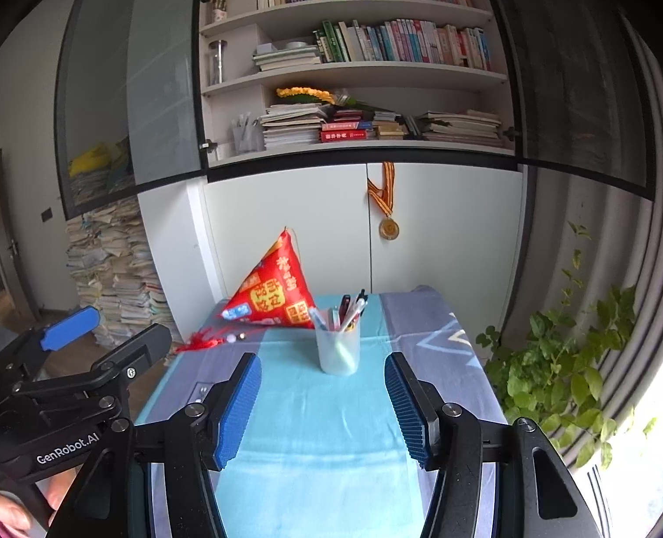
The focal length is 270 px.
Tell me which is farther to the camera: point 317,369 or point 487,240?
point 487,240

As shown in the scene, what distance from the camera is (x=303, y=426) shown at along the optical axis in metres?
0.33

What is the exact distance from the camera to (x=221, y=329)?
55.7cm

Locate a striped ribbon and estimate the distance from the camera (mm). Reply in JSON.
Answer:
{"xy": [388, 208], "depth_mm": 760}

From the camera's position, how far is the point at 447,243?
0.80m

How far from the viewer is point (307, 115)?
74.0 centimetres

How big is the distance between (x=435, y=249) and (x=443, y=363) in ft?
1.56

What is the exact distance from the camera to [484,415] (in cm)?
30.4

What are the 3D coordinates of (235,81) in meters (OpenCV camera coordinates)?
(-0.297, -0.604, 0.662)

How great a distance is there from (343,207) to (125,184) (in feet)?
1.97

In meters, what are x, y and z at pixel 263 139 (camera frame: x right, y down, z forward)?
(-0.214, -0.420, 0.778)

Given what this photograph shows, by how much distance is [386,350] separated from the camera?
470 mm

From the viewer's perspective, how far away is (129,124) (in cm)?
45.6

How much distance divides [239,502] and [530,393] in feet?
2.10

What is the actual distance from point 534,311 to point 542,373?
0.38 meters

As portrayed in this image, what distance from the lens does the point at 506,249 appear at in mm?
787

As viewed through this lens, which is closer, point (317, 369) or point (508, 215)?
point (317, 369)

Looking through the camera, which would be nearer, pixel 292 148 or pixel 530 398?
pixel 530 398
